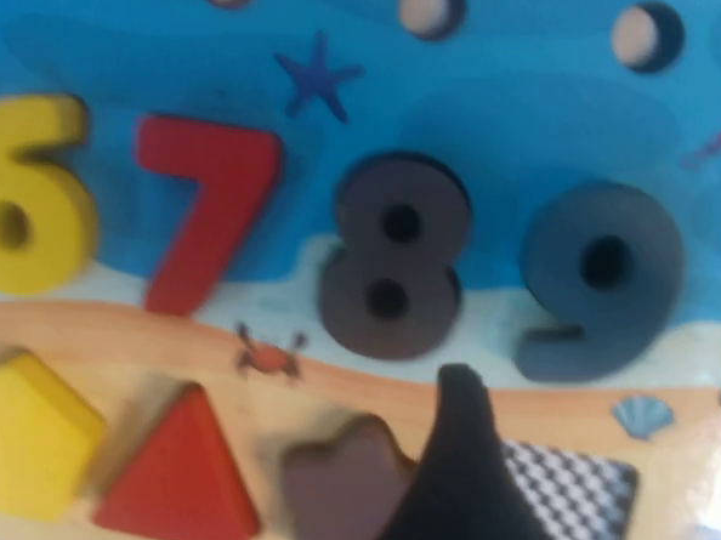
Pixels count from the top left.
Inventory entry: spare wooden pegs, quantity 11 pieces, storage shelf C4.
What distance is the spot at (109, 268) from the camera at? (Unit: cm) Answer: 15.3 centimeters
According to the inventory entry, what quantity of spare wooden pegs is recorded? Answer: 11 pieces
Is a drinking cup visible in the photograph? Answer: No, there is none.
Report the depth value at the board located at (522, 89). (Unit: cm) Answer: 14.0 centimeters
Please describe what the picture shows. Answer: The picture shows a beach-themed board holding coloured number and shape pieces, with a dark gripper finger and part of a black-and-white checked surface at the lower edge.
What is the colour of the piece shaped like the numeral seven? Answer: The piece shaped like the numeral seven is red.
